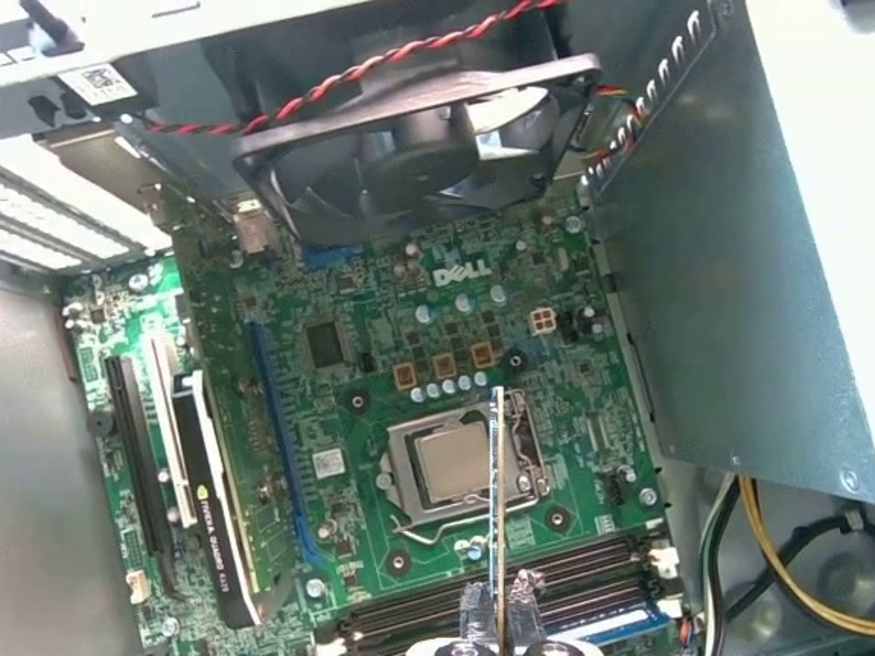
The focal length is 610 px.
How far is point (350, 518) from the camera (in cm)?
27.5
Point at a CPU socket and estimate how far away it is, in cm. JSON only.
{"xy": [437, 457], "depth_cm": 27.3}
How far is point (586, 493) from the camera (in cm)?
28.0
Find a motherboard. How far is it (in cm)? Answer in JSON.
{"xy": [288, 399], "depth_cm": 27.8}
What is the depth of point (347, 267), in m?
0.28
